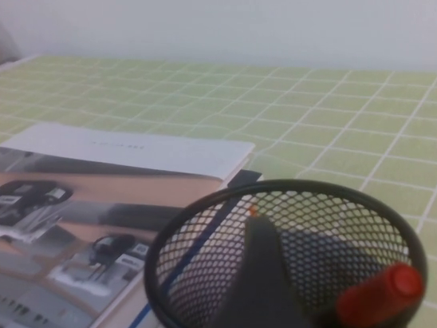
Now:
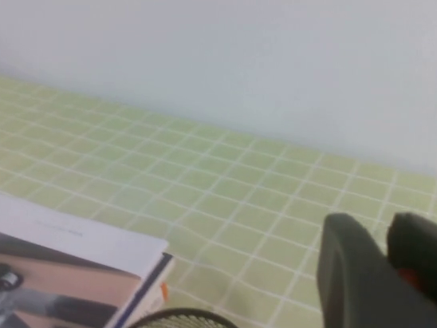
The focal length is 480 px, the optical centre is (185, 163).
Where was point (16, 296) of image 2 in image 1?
[62, 209]
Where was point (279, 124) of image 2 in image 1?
[379, 46]
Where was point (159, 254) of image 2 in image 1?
[244, 157]
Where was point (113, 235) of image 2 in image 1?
[182, 144]
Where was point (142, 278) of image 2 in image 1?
[223, 181]
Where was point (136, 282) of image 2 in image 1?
[216, 183]
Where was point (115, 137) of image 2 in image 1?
[183, 88]
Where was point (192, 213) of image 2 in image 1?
[281, 144]
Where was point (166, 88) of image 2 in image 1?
[237, 29]
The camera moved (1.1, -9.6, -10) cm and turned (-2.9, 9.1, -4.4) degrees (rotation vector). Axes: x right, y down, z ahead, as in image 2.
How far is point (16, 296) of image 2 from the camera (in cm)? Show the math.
Same point in image 1: (62, 209)
Lens distortion: small
Corrected for the turn = (62, 209) rotated by (2.9, -9.1, 4.4) degrees = (-25, 173)
Shift in y = 173 - 296 = -123 px
Pixels from centre = 173 - 163 = 10 px
Depth = (focal length * move down - pixels from centre * move ahead) / shift = (480 * (-9.6) - 10 * (-10)) / (-123) = (-4608 - (-100)) / (-123) = -4508 / (-123) = 36.7 cm
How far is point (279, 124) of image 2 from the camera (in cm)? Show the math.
Same point in image 1: (379, 46)
Lens distortion: small
Corrected for the turn = (379, 46) rotated by (2.9, -9.1, 4.4) degrees = (306, 38)
Shift in y = 38 - 124 = -86 px
Pixels from centre = 38 - 163 = -125 px
Depth = (focal length * move down - pixels from centre * move ahead) / shift = (480 * (-9.6) - (-125) * (-10)) / (-86) = (-4608 - 1250) / (-86) = -5858 / (-86) = 68.1 cm
